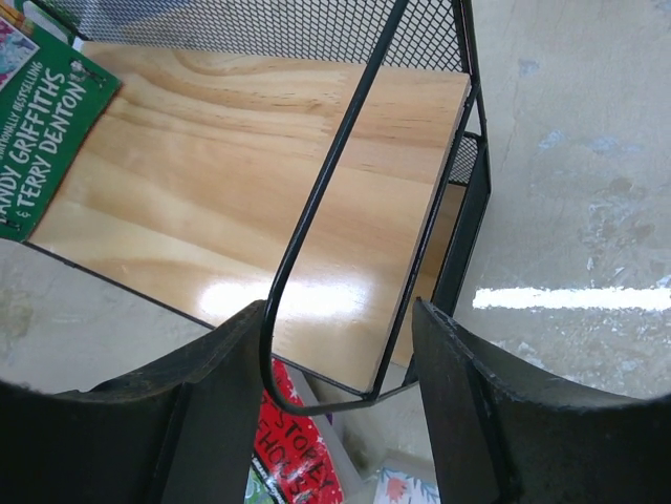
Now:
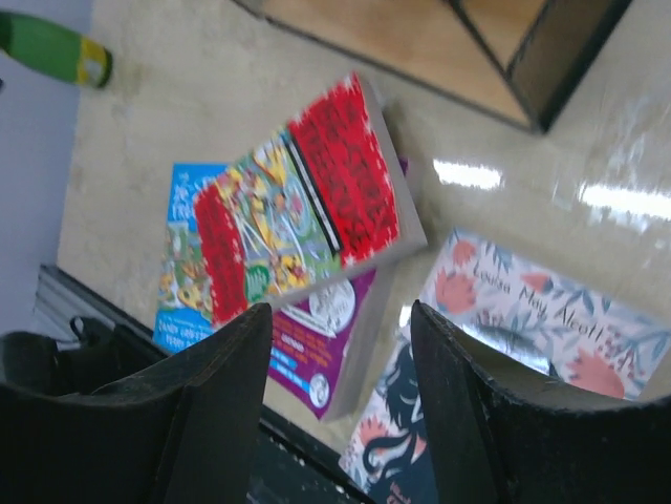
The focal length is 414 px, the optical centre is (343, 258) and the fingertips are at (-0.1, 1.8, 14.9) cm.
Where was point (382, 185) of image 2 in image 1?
[317, 446]
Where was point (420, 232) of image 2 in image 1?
[356, 476]
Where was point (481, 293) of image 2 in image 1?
out of view
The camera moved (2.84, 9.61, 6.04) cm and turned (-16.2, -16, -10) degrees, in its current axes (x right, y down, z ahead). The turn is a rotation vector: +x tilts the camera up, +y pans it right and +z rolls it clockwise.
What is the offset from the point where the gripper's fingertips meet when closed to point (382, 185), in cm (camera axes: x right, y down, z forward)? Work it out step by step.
Same point in image 1: (317, 446)
Lens distortion: small
Without the rotation = (317, 446) rotated by (16.2, 16, 10) degrees = (411, 322)
Shift in y = 322 − 185 = 137 px
Pixels from centre = 322 − 258 = 64 px
Depth = (focal length × move down − pixels from centre × move ahead) ÷ shift = (414 × 9.61 − 64 × 6.04) ÷ 137 = (3978.54 − 386.56) ÷ 137 = 3591.98 ÷ 137 = 26.2 cm
Right of the camera = (x − centre x) × depth ÷ focal length = (382 − 343) × 26.2 ÷ 414 = 2.5 cm
Down from the camera = (y − centre y) × depth ÷ focal length = (185 − 258) × 26.2 ÷ 414 = -4.6 cm
Offset = (right, down, depth) − fingertips = (2.5, -4.6, 26.2) − (-0.1, 1.8, 14.9) = (2.6, -6.4, 11.3) cm
Between the fingers? no
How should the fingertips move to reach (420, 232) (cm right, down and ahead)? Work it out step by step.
Same point in image 1: (356, 476)
Lens distortion: small
Without the rotation = (356, 476) rotated by (16.2, 16, 10) degrees = (442, 356)
Shift in y = 356 − 232 = 124 px
Pixels from centre = 356 − 258 = 98 px
Depth = (focal length × move down − pixels from centre × move ahead) ÷ shift = (414 × 9.61 − 98 × 6.04) ÷ 124 = (3978.54 − 591.92) ÷ 124 = 3386.62 ÷ 124 = 27.3 cm
Right of the camera = (x − centre x) × depth ÷ focal length = (420 − 343) × 27.3 ÷ 414 = 5.1 cm
Down from the camera = (y − centre y) × depth ÷ focal length = (232 − 258) × 27.3 ÷ 414 = -1.7 cm
Offset = (right, down, depth) − fingertips = (5.1, -1.7, 27.3) − (-0.1, 1.8, 14.9) = (5.2, -3.5, 12.4) cm
Between the fingers? no
